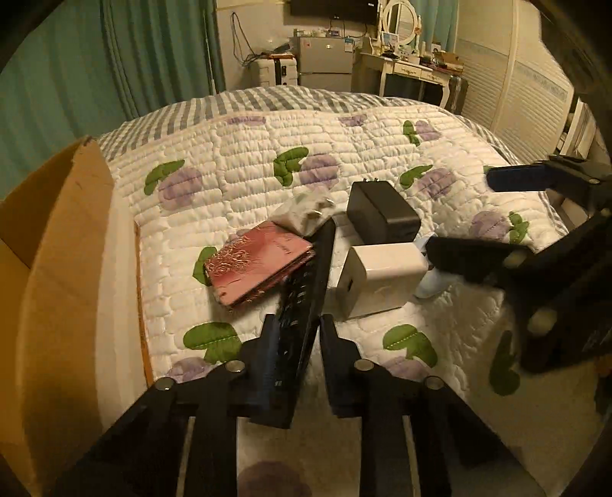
Which appears later when sweeping across the photo from right to left, the white charger or the pink notebook? the pink notebook
Sweeping the pink notebook farther from the white charger: fingers go on which side of the pink notebook, left or right, in the camera view? right
